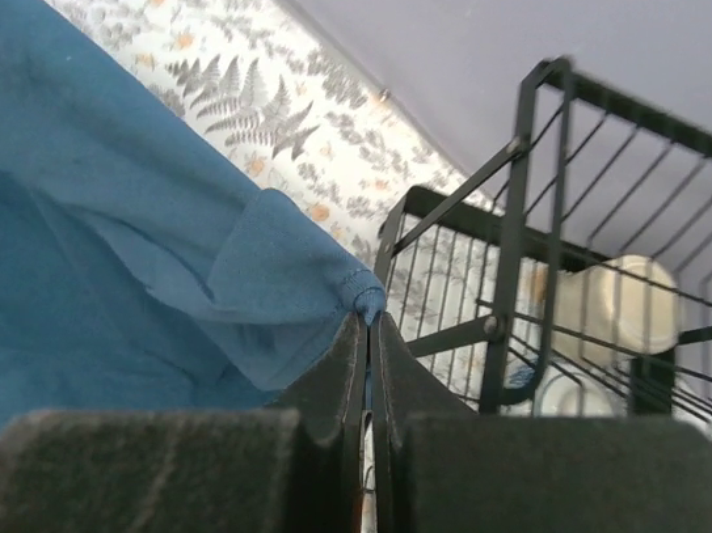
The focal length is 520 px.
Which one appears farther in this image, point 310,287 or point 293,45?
point 293,45

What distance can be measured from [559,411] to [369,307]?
1.060 ft

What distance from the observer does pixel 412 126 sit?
0.539 meters

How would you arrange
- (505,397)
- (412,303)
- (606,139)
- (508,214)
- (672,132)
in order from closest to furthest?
(505,397) → (508,214) → (672,132) → (606,139) → (412,303)

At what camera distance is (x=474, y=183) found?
295 millimetres

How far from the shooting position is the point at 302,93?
0.523 meters

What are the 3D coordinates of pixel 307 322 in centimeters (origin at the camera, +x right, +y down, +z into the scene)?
(-1.5, 1.7, 16.0)

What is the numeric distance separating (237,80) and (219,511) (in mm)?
533

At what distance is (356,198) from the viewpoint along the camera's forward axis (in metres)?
0.498

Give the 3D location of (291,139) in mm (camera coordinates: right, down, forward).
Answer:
(-62, -124, 504)

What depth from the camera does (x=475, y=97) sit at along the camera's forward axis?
0.483 metres

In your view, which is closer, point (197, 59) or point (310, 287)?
point (310, 287)

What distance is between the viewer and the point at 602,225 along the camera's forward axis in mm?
455

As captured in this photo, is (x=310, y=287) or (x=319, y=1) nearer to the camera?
(x=310, y=287)

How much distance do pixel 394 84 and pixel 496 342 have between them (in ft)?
1.301

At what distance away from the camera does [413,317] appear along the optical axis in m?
0.471

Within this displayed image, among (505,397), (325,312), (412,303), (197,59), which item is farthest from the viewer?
(197,59)

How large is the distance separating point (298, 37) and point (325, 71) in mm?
49

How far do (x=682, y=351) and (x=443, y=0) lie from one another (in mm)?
375

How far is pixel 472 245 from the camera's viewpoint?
1.655 feet

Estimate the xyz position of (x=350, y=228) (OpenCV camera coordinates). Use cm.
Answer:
(-0.5, -3.6, 48.7)

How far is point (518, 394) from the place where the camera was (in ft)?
0.653

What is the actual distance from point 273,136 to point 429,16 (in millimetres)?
183
